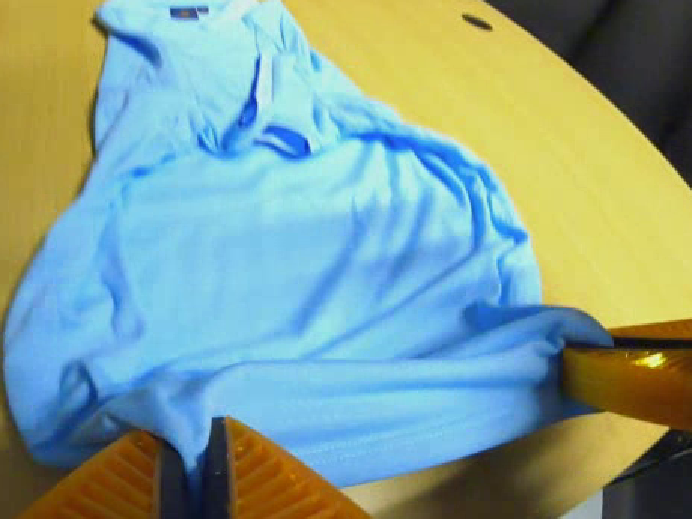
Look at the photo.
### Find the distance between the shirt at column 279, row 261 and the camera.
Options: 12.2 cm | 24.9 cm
24.9 cm

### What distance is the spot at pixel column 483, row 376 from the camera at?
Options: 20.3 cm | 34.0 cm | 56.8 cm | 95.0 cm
20.3 cm

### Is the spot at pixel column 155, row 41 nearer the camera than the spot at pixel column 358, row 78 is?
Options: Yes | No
Yes

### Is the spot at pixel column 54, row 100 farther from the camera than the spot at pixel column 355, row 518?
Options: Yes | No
Yes

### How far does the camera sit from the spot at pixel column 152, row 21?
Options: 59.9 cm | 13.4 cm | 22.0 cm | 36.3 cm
36.3 cm

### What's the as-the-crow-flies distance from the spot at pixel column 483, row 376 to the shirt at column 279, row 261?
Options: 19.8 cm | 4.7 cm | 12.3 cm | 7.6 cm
12.3 cm

